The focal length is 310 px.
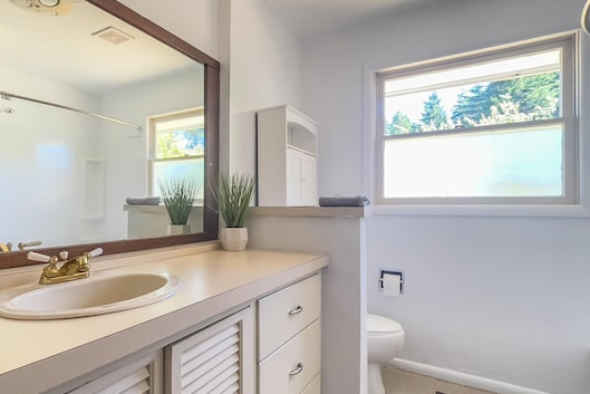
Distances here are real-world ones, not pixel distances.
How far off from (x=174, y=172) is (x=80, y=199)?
1.53 feet

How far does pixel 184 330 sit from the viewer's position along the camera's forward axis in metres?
0.71

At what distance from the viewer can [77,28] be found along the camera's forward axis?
1131 mm

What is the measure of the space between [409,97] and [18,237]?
7.49ft

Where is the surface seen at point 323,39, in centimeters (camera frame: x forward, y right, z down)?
(240, 22, -121)

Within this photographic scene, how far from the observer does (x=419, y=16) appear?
2093mm

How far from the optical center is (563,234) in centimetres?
170

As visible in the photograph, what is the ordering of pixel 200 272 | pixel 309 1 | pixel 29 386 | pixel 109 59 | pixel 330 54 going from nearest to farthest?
pixel 29 386
pixel 200 272
pixel 109 59
pixel 309 1
pixel 330 54

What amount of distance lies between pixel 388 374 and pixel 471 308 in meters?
0.66

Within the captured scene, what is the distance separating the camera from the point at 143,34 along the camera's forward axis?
135cm

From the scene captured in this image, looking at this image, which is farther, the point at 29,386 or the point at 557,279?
the point at 557,279

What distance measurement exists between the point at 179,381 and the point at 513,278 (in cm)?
188

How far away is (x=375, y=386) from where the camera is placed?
170cm

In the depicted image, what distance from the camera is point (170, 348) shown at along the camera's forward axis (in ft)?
2.16

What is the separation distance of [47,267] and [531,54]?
2.59m

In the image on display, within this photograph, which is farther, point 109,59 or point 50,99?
point 109,59

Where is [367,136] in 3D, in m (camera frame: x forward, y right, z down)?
(2.21, 0.51, -0.43)

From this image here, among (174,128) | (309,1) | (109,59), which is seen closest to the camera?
(109,59)

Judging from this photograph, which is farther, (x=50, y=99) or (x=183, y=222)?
(x=183, y=222)

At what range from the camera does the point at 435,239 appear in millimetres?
1975

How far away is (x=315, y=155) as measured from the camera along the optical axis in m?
2.30

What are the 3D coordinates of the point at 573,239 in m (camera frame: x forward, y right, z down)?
(1.69, 1.48, 0.23)

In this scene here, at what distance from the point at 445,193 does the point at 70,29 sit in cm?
213
